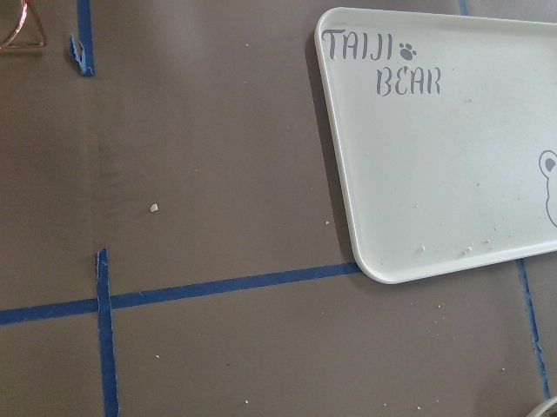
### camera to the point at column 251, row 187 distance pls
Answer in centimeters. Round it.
34 cm

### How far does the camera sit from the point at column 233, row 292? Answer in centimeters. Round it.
32 cm

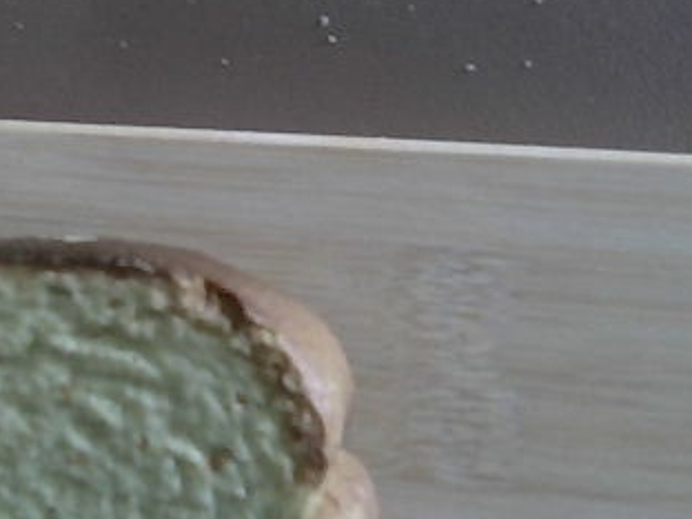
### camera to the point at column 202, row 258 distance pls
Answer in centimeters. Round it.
15 cm

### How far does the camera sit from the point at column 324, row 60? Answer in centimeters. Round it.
19 cm

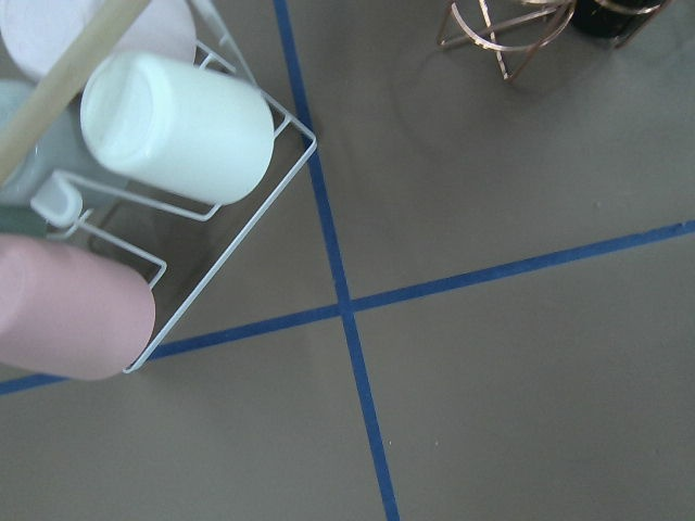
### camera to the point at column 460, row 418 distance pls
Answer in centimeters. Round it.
38 cm

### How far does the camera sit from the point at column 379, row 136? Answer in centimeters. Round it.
39 cm

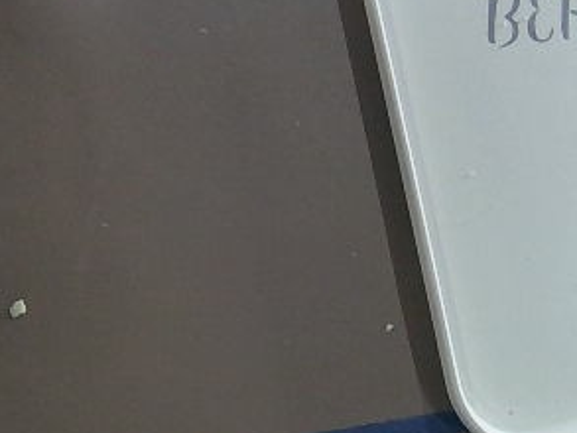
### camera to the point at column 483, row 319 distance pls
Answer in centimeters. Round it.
39 cm

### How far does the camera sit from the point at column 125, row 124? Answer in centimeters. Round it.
36 cm

